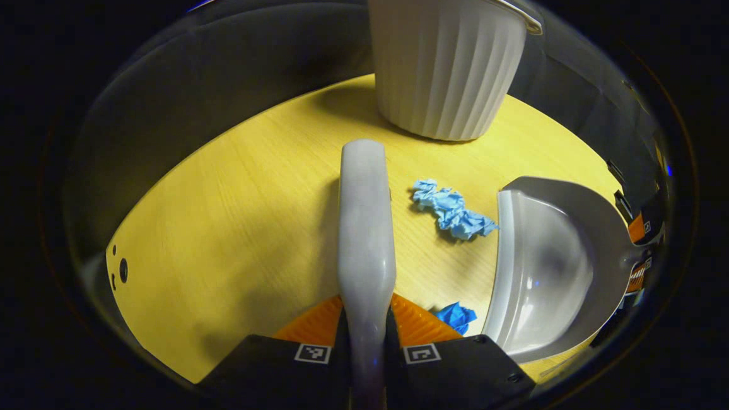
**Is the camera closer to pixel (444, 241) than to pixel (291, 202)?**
Yep.

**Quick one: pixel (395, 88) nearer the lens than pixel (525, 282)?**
Nope.

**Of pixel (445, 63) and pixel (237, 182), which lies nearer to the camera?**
The closer one is pixel (445, 63).

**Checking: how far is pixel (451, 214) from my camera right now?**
Maybe 16.5 cm.

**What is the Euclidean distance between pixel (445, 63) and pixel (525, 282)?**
I get 23.9 cm.

